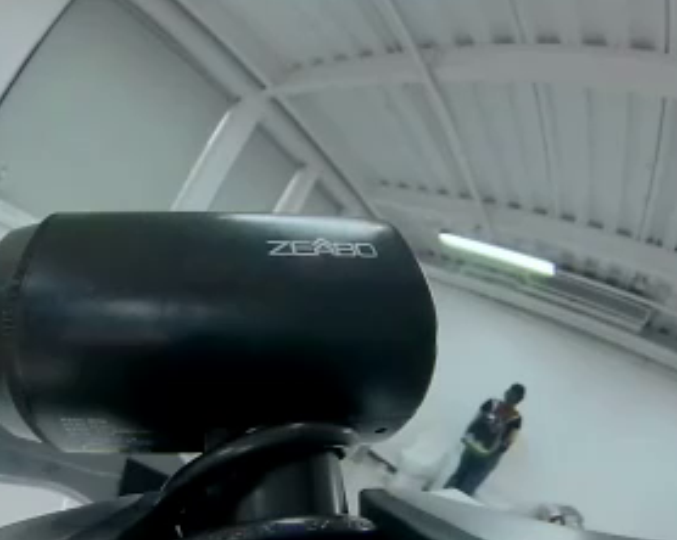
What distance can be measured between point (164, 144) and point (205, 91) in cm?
63.4

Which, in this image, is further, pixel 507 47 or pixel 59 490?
pixel 507 47

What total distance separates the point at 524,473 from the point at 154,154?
16.173ft

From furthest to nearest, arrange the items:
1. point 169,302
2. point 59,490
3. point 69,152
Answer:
point 69,152 → point 59,490 → point 169,302

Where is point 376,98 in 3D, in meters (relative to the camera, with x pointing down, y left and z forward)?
(-1.425, -0.343, 3.029)

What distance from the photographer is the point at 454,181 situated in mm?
3670

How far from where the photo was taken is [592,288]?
11.917 feet

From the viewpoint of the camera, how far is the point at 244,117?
323.1cm

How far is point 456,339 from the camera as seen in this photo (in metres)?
4.82

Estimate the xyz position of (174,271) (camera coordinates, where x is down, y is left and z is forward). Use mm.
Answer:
(0, 40, 86)

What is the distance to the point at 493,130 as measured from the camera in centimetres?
274.3

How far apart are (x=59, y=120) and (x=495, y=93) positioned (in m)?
3.03

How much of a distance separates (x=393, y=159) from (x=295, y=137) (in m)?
1.01

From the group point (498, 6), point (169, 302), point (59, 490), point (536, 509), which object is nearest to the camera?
point (169, 302)

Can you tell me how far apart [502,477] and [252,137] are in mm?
4542

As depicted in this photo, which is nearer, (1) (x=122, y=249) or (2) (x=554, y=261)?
(1) (x=122, y=249)

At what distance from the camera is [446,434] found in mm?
4255

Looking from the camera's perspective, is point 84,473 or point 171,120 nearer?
point 84,473

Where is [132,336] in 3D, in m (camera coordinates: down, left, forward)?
(0.016, 0.049, 0.078)

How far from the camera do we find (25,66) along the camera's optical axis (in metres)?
1.86

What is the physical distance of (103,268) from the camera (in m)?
0.08

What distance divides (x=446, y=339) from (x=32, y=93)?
16.692ft

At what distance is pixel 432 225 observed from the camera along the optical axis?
4.59 meters
